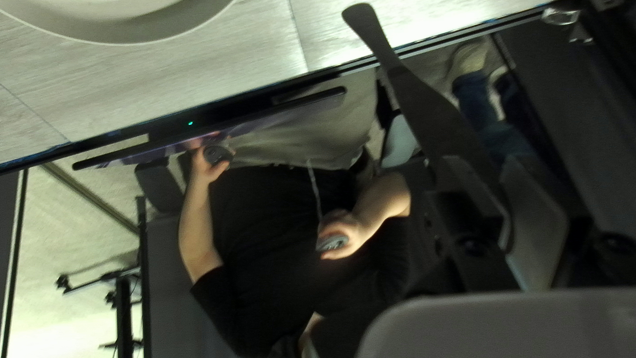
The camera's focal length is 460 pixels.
depth reading for the spot at (170, 147) (meters) = 0.600
closer to camera (the spot at (595, 39) vs the spot at (201, 297)) = spot at (595, 39)
the spot at (136, 213) observed depth (meters) = 2.611
deeper of the spot at (118, 296) and the spot at (621, 217) = spot at (118, 296)
spatial distance the spot at (595, 39) to the spot at (502, 311) (meters) = 0.562
